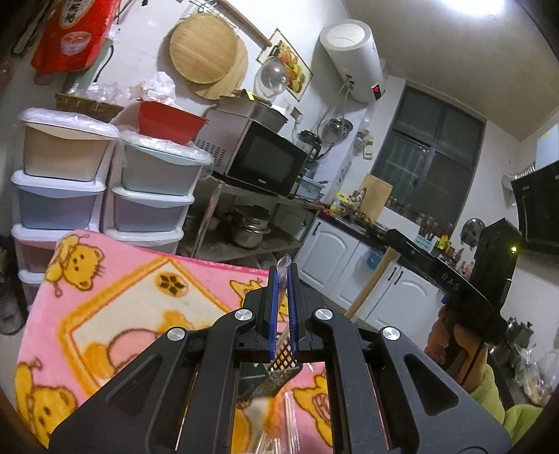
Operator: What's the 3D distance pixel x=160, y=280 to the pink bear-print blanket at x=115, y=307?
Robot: 15.8 cm
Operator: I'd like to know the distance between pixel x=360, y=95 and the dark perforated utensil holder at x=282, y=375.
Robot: 219.6 cm
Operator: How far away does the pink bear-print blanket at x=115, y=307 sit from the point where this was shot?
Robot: 31.6 cm
